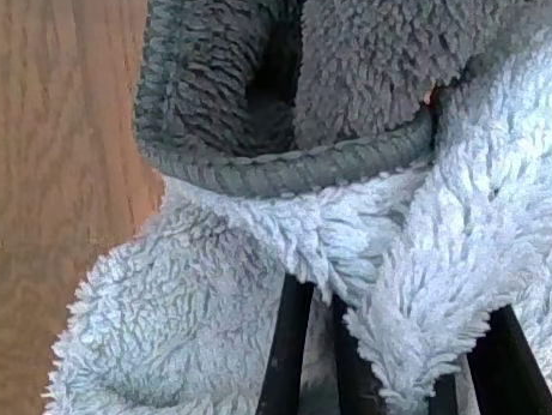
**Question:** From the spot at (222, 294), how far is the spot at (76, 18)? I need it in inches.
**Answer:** 14.3

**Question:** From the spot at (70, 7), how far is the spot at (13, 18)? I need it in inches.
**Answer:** 1.3

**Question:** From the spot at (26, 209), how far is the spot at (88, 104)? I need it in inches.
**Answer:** 3.2

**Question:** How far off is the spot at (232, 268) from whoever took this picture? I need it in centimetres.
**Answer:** 13.5

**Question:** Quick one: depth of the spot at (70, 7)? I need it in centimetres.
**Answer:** 45.8

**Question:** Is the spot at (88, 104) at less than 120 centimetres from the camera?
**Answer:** yes

